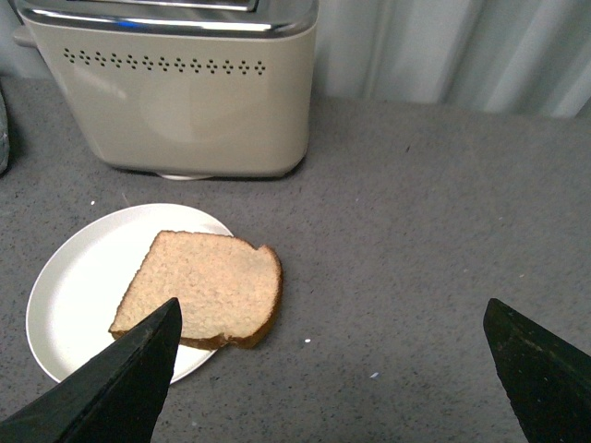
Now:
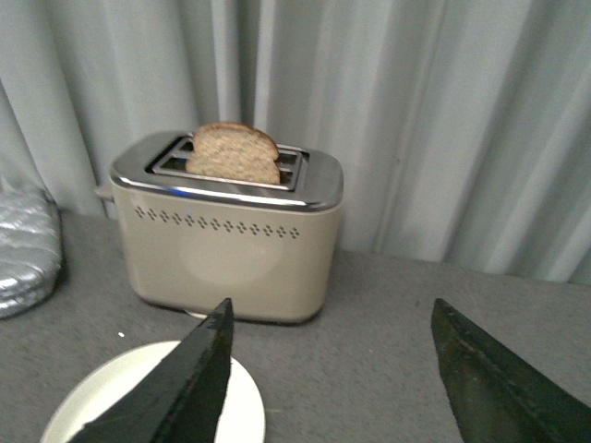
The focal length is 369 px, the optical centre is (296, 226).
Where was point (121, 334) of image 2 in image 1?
[92, 202]
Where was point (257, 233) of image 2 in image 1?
[215, 71]
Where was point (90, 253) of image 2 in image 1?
[43, 120]
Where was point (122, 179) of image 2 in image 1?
[35, 11]
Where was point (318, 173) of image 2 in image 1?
out of view
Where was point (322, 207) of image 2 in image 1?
[291, 29]
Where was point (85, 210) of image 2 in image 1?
[28, 73]
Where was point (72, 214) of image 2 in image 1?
[14, 78]
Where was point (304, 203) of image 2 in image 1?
[268, 26]
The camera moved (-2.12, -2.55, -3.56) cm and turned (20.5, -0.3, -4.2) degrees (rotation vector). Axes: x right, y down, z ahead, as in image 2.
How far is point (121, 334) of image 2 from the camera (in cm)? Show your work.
Match in image 1: (92, 202)
Lens distortion: small
Corrected for the turn = (92, 202) rotated by (-20.5, 0.3, 4.2) degrees = (85, 321)
Shift in x = 85 − 121 = -36 px
Pixels from centre = 85 − 296 = -211 px
Depth = (focal length × move right − pixels from centre × move ahead) ÷ shift = (369 × (-2.12) − (-211) × (-3.56)) ÷ (-36) = (-782.28 − 751.16) ÷ (-36) = -1533.44 ÷ (-36) = 42.6 cm
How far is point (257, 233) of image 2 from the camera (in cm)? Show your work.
Match in image 1: (215, 71)
Lens distortion: small
Corrected for the turn = (215, 71) rotated by (-20.5, 0.3, 4.2) degrees = (229, 206)
Shift in x = 229 − 257 = -28 px
Pixels from centre = 229 − 296 = -67 px
Depth = (focal length × move right − pixels from centre × move ahead) ÷ shift = (369 × (-2.12) − (-67) × (-3.56)) ÷ (-28) = (-782.28 − 238.52) ÷ (-28) = -1020.8 ÷ (-28) = 36.5 cm
